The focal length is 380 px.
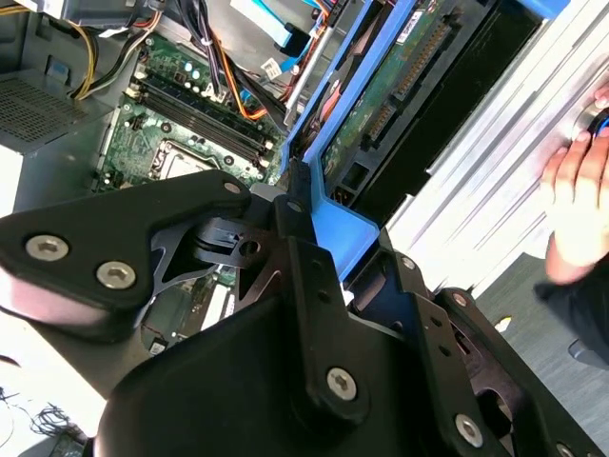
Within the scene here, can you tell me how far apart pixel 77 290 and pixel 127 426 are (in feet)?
0.077

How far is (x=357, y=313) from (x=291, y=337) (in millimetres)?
59

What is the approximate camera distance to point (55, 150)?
323 mm

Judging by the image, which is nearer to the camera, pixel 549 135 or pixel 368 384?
pixel 368 384

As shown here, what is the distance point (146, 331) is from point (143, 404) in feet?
1.177

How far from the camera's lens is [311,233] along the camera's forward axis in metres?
0.108

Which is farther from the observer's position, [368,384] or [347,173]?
[347,173]

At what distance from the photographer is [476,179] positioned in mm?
447

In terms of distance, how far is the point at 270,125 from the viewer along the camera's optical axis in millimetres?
404

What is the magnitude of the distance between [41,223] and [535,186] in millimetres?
504

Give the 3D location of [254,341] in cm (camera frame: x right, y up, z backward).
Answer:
(-0.9, -2.2, -7.2)

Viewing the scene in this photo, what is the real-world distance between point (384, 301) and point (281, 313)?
46 millimetres

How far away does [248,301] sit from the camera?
0.337 ft

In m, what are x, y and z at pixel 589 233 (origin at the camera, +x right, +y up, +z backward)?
(0.328, -0.009, -0.427)

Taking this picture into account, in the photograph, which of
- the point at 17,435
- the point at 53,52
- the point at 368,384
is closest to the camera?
the point at 368,384

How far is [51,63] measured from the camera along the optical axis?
0.387m

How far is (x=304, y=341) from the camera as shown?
0.226ft

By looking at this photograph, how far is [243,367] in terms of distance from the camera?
66 mm

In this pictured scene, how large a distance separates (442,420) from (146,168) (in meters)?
0.428

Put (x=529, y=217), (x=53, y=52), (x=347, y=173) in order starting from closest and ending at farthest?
(x=347, y=173) → (x=53, y=52) → (x=529, y=217)

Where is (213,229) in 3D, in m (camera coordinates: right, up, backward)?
(-0.024, -0.001, -0.102)

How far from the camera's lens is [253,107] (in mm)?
368

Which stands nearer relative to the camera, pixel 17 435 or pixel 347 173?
pixel 347 173
